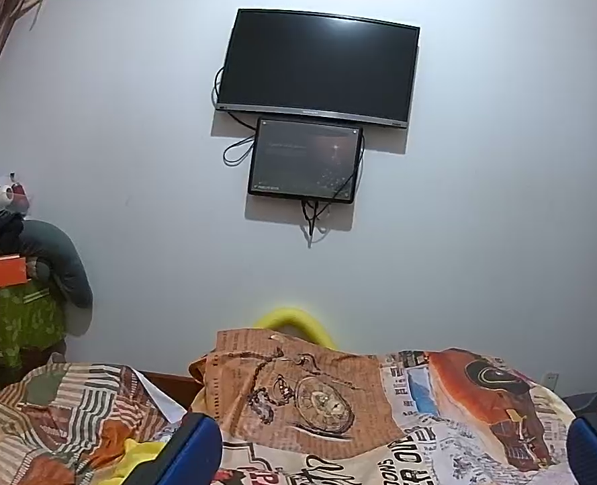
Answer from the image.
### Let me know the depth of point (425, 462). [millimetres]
Its depth is about 515 mm.

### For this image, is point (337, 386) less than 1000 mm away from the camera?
yep

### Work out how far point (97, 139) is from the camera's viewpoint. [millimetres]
The camera is 1614 mm from point (97, 139).

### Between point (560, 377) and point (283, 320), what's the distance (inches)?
About 52.2 in apart.

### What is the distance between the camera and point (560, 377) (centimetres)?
159.1 cm, roughly.

